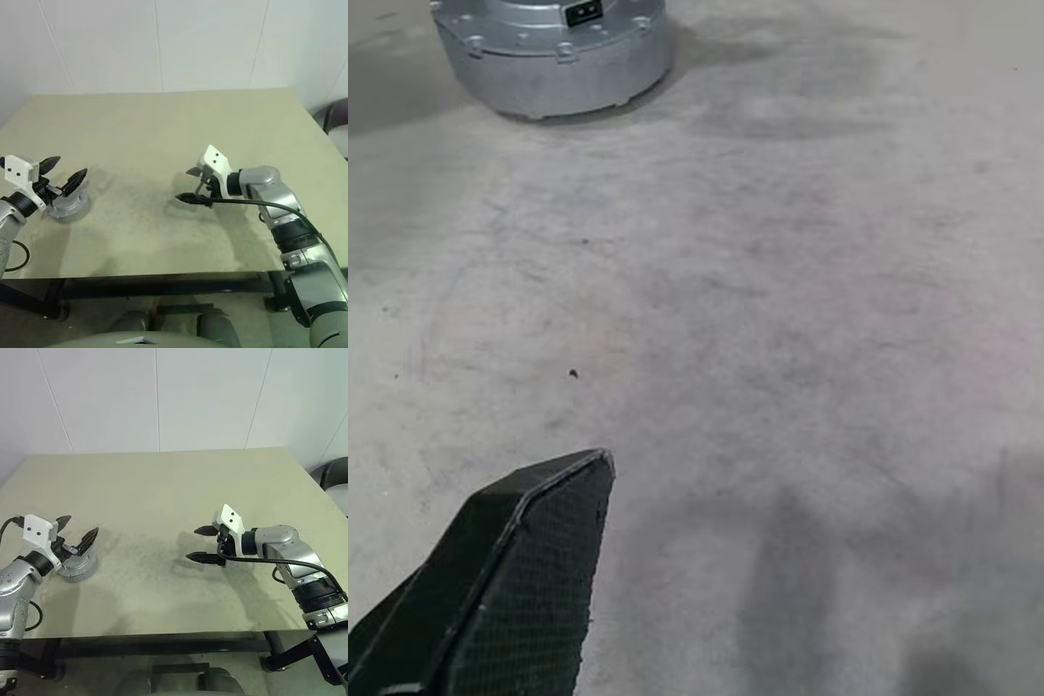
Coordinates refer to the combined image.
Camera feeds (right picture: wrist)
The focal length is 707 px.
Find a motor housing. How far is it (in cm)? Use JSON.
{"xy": [554, 63], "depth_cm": 26.7}
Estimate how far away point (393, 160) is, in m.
0.268
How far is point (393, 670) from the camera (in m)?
0.058
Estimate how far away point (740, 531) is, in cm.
17.5
